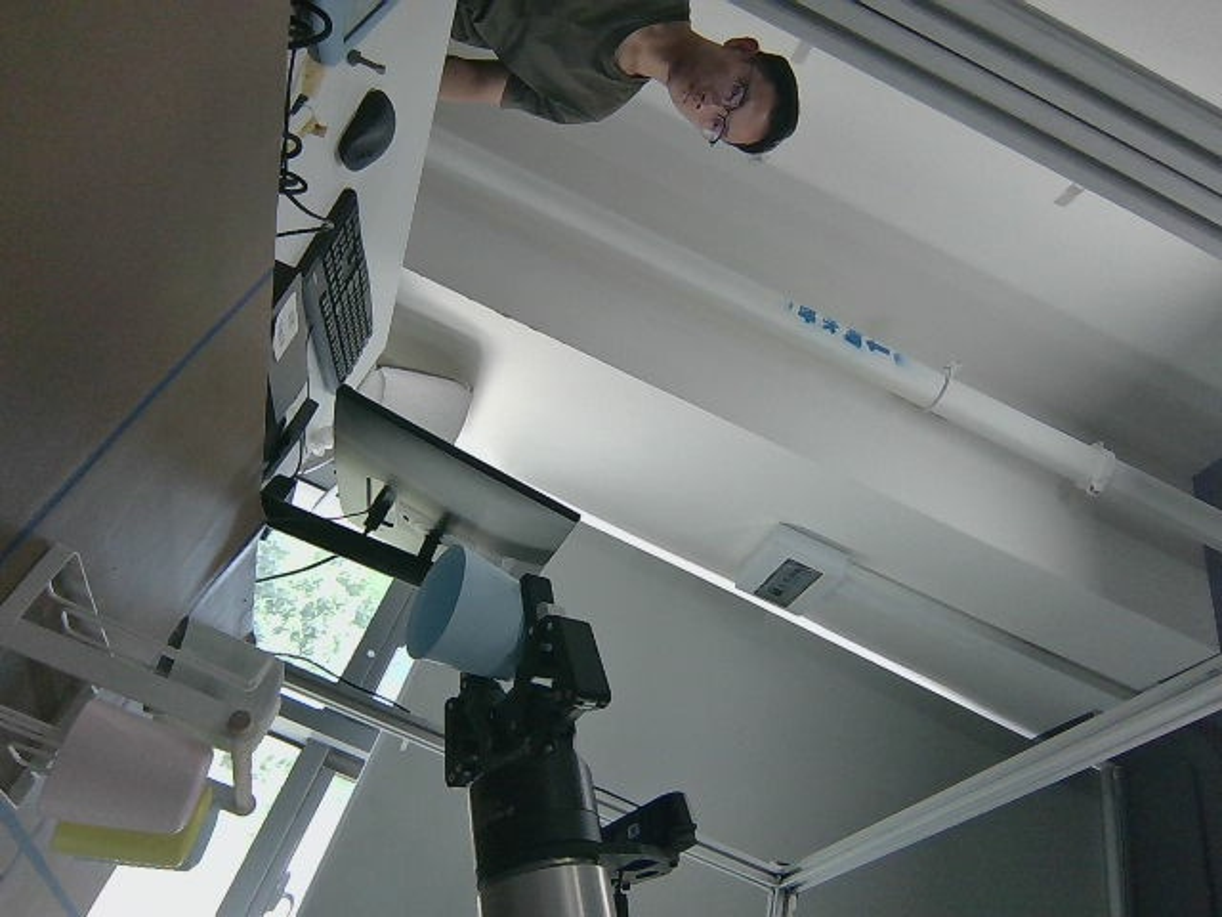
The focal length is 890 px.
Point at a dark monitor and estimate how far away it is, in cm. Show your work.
Pixel: (451, 495)
Opposite edges: (334, 446), (545, 562)
Apparent size = sqrt((545 - 334)^2 + (562 - 446)^2) = 241 px
Physical size ≈ 31.1 cm
Distance = focal length * physical size / apparent size = 890 * 31.1 / 241 = 114.9 cm
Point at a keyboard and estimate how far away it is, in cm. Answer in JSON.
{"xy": [333, 268], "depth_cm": 118.7}
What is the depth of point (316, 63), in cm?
88.4
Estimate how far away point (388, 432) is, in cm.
103.3
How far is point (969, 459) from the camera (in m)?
2.628
